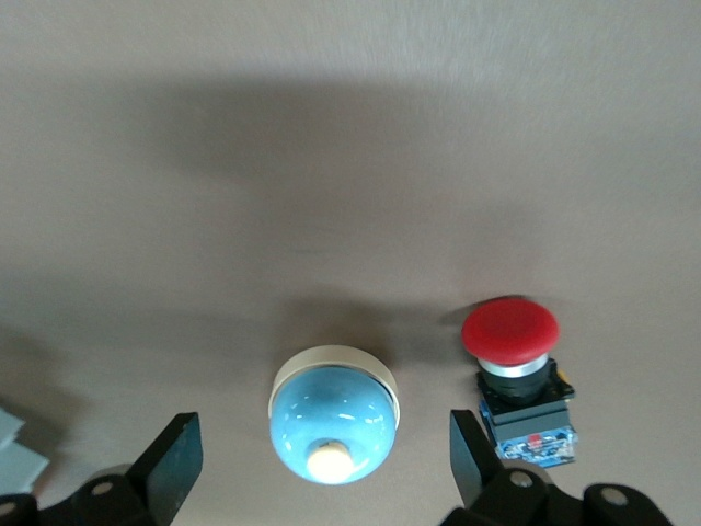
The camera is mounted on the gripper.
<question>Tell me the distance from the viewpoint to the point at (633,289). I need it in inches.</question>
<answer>From where the picture was taken, the point at (633,289) is about 7.2 in away.</answer>
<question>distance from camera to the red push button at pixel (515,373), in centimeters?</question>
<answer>In camera coordinates, the red push button at pixel (515,373) has a depth of 16.6 cm.</answer>
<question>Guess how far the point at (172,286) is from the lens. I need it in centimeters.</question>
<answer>Seen from the camera, the point at (172,286) lies at a depth of 18.9 cm.</answer>
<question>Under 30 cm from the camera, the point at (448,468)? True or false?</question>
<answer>True.</answer>
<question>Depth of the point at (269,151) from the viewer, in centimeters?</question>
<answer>Relative to the camera, the point at (269,151) sits at a depth of 16.4 cm.</answer>
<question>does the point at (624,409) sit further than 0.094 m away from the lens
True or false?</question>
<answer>True.</answer>
